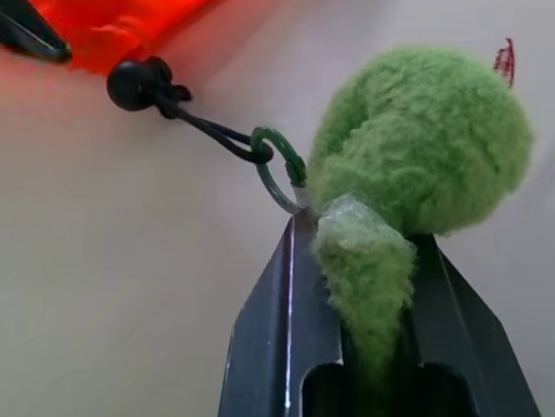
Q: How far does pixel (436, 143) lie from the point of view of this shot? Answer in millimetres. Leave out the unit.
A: 72
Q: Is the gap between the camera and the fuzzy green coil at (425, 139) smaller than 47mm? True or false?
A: false
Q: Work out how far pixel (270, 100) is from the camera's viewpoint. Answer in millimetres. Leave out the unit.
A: 178
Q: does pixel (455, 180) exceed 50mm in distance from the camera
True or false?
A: true
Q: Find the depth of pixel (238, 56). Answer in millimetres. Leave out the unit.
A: 195
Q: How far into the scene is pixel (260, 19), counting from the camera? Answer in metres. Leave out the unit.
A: 0.205
